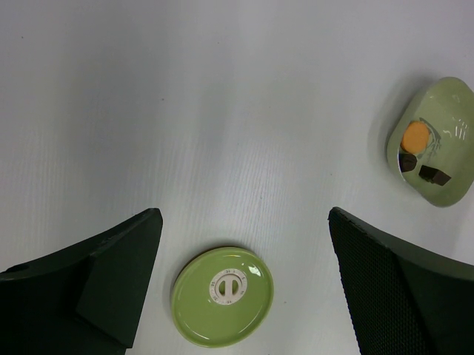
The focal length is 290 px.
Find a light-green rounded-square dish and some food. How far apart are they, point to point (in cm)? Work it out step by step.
Light-green rounded-square dish: at (443, 106), depth ≈ 37.6 cm
Food: at (415, 138), depth ≈ 37.1 cm
Difference across the image ≈ 5.8 cm
Depth difference = 37.6 - 37.1 = 0.5 cm
Distance = sqrt(difference across the image^2 + depth difference^2) = sqrt(5.8^2 + 0.5^2) = 5.8 cm
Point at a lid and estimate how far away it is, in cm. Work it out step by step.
Position in the image: (223, 291)
Opposite edges: (176, 327), (266, 267)
Size in the image = sqrt((266 - 176)^2 + (327 - 267)^2) = 108 px
True size ≈ 11.5 cm
Depth = focal length * true size / size in the image = 290 * 11.5 / 108 = 30.9 cm
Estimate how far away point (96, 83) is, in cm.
25.4
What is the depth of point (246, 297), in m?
0.329
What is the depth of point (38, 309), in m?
0.063
